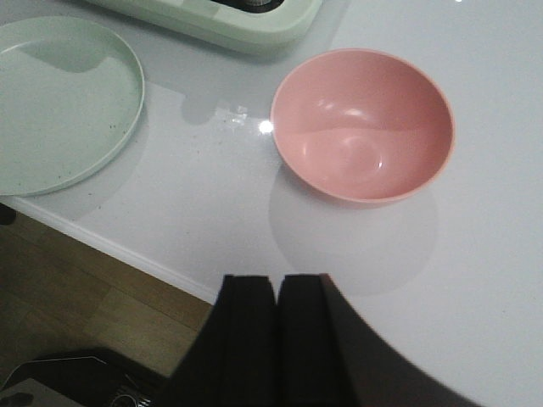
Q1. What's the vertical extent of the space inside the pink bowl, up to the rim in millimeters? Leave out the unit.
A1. 52

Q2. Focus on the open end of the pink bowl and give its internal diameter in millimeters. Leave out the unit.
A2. 127

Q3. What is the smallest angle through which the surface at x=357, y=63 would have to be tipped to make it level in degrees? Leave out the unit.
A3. 63

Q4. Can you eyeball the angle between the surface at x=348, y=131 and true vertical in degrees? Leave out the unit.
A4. 66

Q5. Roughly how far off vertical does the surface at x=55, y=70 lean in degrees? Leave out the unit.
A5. 88

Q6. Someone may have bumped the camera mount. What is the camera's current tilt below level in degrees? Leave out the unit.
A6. 66

